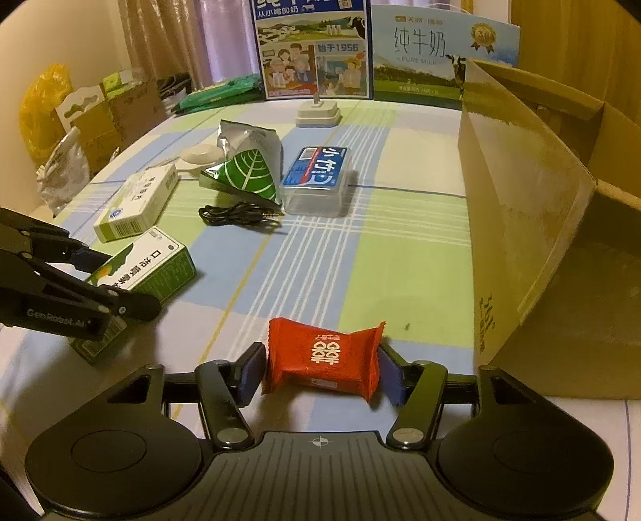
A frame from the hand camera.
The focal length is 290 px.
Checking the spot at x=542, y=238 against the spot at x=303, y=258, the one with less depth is the spot at x=542, y=238.
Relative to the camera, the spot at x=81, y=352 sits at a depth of 16.0 cm.
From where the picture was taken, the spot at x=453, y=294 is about 19.5 cm away.
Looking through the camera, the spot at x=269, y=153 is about 30.7 cm away.
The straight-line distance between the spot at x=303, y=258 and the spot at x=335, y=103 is 31.6 cm.
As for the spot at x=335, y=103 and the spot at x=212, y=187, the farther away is the spot at x=335, y=103.
